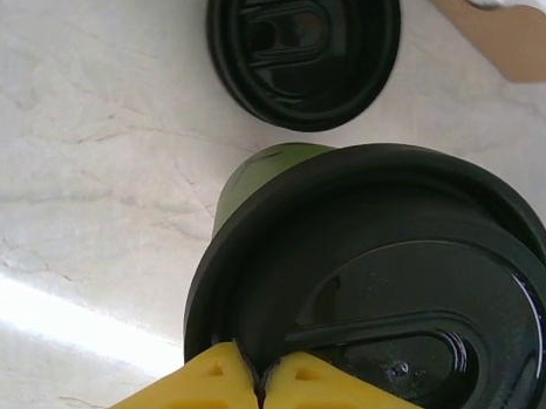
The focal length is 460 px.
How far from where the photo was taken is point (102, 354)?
23.7cm

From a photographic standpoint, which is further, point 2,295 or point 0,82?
point 2,295

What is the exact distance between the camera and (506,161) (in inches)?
11.50

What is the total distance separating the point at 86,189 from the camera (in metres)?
0.21

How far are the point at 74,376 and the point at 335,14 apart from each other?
0.22m

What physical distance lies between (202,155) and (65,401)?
0.15 meters

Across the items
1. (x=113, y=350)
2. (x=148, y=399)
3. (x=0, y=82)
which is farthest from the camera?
(x=113, y=350)

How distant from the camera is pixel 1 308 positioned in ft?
0.71

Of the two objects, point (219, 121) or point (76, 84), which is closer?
point (76, 84)

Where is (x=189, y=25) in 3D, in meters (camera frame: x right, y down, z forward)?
(-0.039, -0.084, 0.213)

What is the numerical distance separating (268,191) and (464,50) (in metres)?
0.22

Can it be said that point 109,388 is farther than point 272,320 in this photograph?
Yes

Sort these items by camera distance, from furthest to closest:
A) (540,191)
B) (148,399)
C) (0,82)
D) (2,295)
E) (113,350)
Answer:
1. (540,191)
2. (113,350)
3. (2,295)
4. (0,82)
5. (148,399)

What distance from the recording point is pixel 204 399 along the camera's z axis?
0.233ft

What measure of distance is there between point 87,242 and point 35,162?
4.4 centimetres

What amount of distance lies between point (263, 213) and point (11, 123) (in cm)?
16.1

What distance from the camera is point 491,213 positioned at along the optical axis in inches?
4.02

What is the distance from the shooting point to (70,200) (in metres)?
0.21

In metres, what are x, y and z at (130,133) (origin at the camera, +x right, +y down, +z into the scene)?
(-0.068, -0.034, 0.216)

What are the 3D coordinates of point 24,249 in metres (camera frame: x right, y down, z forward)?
(-0.117, 0.021, 0.212)

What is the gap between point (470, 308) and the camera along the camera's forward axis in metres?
0.09

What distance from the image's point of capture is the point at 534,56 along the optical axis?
0.784ft

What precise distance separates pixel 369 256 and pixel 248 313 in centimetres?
2.5
